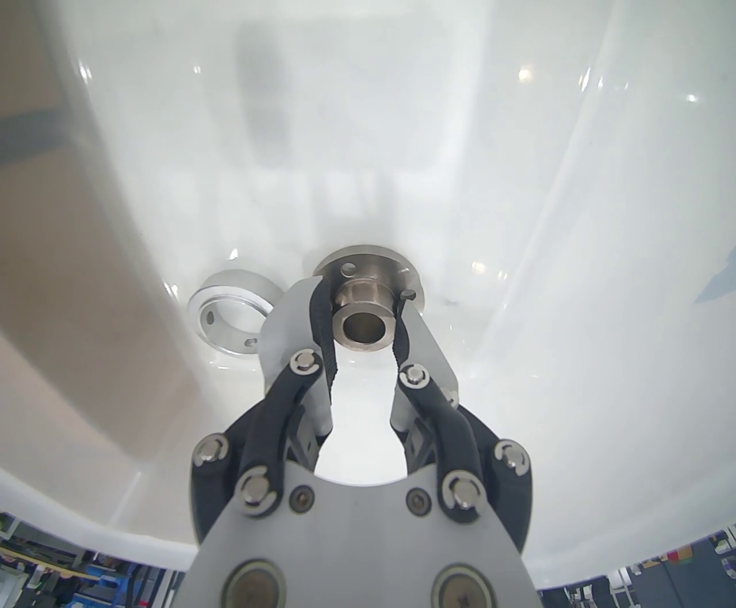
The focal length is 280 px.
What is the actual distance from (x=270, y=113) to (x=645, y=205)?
0.489 ft

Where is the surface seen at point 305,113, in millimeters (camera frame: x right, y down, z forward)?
(-18, -65, 89)

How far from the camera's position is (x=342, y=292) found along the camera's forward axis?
0.121 meters

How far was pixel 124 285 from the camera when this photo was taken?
0.115 metres

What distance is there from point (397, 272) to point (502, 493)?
0.277 feet

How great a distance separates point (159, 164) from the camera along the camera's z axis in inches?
3.87

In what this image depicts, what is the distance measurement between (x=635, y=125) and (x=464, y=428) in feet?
0.392

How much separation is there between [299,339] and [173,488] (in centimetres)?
12.0

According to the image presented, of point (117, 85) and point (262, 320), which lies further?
point (262, 320)

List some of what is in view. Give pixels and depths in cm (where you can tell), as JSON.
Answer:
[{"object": "flanged bushing", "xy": [369, 266], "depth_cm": 11.9}, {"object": "clear bin", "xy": [576, 229]}, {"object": "loose ring collar", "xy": [229, 314]}]

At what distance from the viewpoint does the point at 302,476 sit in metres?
0.062

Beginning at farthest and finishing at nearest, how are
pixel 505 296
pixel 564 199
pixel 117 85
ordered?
1. pixel 505 296
2. pixel 564 199
3. pixel 117 85

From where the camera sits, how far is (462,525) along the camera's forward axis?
0.054 meters

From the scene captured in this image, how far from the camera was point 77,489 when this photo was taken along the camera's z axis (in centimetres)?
9.5

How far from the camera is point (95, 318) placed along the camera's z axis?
0.336ft

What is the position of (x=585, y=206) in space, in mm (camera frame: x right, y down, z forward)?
(91, -41, 106)

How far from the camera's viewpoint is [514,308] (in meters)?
0.139

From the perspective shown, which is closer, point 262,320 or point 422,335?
point 422,335
